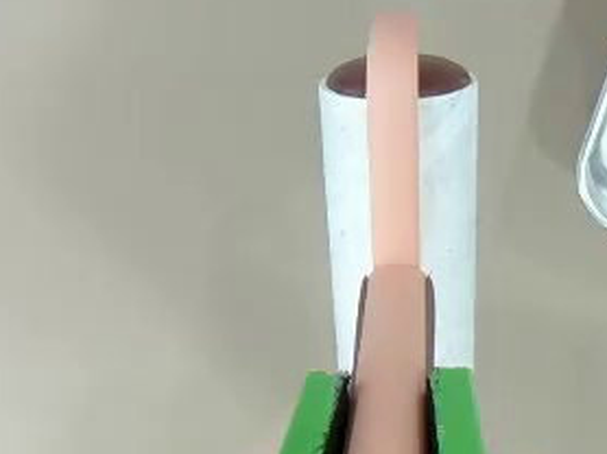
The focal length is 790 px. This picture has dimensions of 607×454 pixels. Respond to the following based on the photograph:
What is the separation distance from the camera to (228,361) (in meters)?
0.47

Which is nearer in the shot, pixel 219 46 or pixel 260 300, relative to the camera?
pixel 219 46

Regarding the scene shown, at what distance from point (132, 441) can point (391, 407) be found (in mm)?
424

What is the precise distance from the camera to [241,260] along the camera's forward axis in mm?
449

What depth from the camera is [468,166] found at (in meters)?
0.20

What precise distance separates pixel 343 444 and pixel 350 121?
9.1 centimetres

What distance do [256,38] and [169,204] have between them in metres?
0.11

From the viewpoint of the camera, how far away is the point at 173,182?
1.463 feet

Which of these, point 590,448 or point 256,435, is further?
point 256,435

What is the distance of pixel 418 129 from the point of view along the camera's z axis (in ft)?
0.59

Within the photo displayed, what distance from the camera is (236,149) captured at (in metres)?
0.43

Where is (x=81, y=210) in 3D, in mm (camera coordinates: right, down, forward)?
(-136, -10, 473)

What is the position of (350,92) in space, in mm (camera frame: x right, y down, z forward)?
(12, -34, 201)

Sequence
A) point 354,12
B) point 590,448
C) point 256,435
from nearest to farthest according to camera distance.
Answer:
point 354,12, point 590,448, point 256,435

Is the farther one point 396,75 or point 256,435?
point 256,435

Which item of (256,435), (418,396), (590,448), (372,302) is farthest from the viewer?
(256,435)

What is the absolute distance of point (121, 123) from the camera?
44.5cm

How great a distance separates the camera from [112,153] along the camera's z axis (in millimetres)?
453

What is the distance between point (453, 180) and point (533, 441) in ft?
0.93

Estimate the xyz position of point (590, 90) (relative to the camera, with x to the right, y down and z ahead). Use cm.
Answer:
(13.7, -6.6, 36.0)

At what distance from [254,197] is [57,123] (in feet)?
0.43

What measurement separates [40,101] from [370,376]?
37.1cm

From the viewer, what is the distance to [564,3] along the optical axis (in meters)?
0.35
